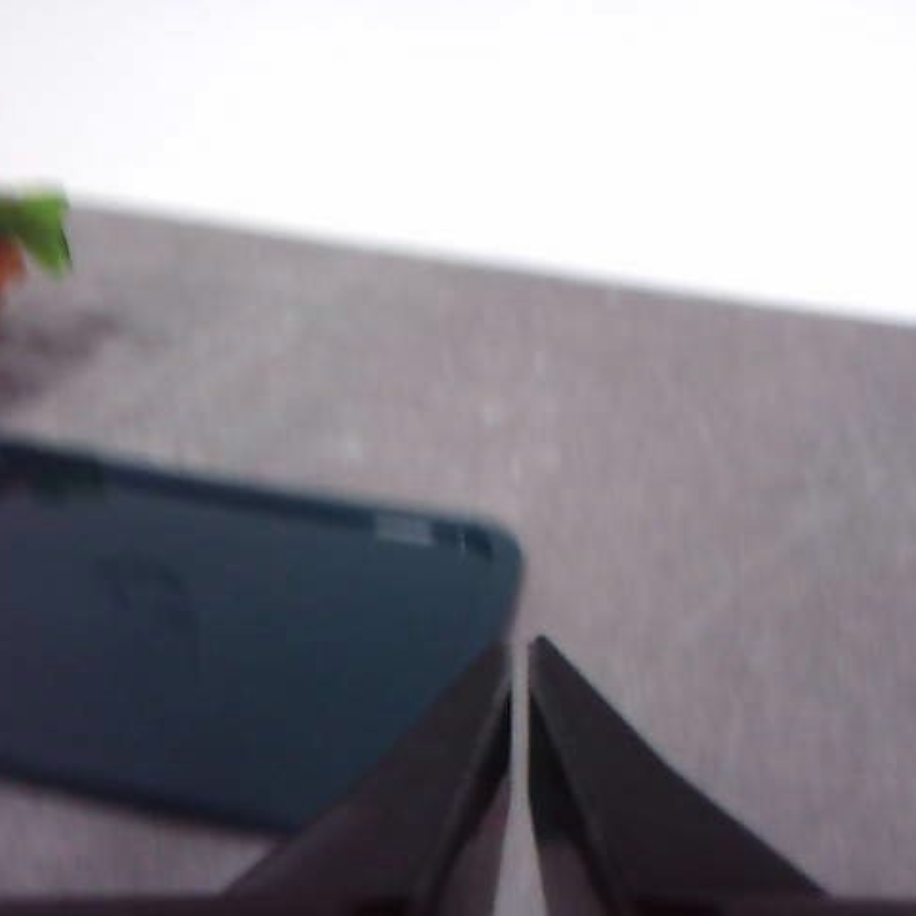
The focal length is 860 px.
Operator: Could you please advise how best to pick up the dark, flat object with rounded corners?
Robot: Grip it gently by an edge.
Operator: Please find the distance between the tray at (176, 628) and the gripper's fingertips.
Robot: 8.9 inches
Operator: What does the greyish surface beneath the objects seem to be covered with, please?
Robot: Possibly woven fabric or carpet
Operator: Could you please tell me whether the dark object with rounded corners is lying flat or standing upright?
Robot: It is lying flat on the surface.
